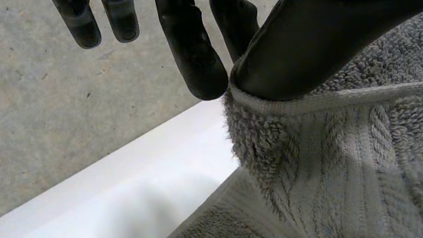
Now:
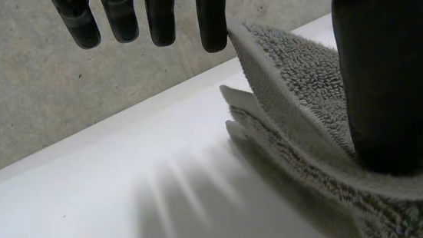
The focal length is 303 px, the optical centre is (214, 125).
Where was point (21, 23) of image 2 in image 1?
[12, 29]
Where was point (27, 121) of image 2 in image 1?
[19, 158]
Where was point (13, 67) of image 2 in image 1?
[1, 87]
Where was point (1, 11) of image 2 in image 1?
out of view
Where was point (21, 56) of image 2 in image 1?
[11, 72]
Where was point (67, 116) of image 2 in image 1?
[73, 147]
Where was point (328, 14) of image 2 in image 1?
hidden
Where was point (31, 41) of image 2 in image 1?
[25, 52]
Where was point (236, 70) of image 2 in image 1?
hidden
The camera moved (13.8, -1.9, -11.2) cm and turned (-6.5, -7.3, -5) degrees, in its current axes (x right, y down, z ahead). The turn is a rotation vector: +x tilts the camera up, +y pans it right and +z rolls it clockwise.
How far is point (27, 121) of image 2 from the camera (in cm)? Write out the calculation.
Match in image 1: (19, 158)
Lens distortion: small
Corrected for the turn = (19, 158) rotated by (6.5, 7.3, 5) degrees = (70, 108)
Parallax in x = 70 - 27 = 43 px
Pixels from centre = 70 - 214 = -144 px
Depth = (focal length * move right - pixels from centre * move ahead) / parallax = (303 * 13.8 - (-144) * (-11.2)) / 43 = (4181.4 - 1612.8) / 43 = 2568.6 / 43 = 59.7 cm
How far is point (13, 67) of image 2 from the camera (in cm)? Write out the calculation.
Match in image 1: (1, 87)
Lens distortion: small
Corrected for the turn = (1, 87) rotated by (6.5, 7.3, 5) degrees = (55, 40)
Parallax in x = 55 - 13 = 42 px
Pixels from centre = 55 - 214 = -159 px
Depth = (focal length * move right - pixels from centre * move ahead) / parallax = (303 * 13.8 - (-159) * (-11.2)) / 42 = (4181.4 - 1780.8) / 42 = 2400.6 / 42 = 57.2 cm
